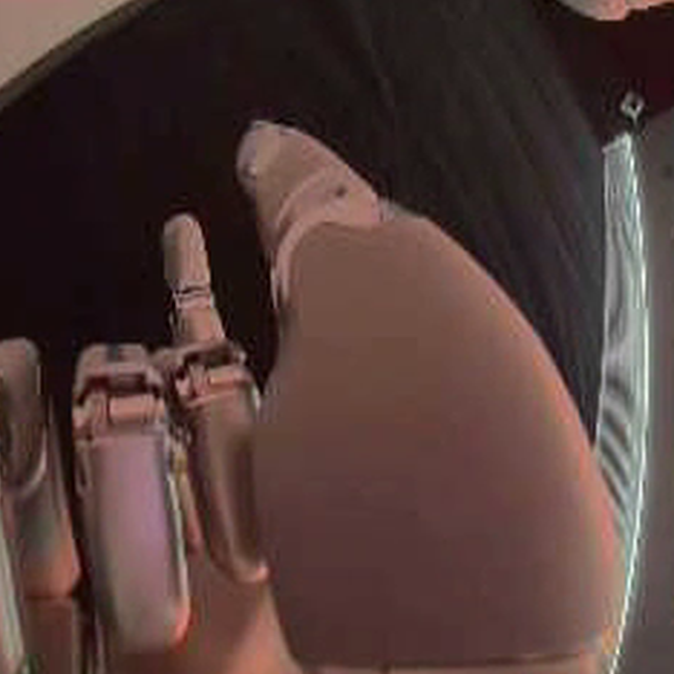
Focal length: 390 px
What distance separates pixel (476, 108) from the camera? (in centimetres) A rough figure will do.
123 cm
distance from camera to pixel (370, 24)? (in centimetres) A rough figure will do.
94 cm
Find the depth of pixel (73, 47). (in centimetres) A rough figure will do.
22 cm
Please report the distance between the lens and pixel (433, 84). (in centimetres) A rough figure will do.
109 cm
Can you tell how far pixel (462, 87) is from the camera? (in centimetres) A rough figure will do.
119 cm
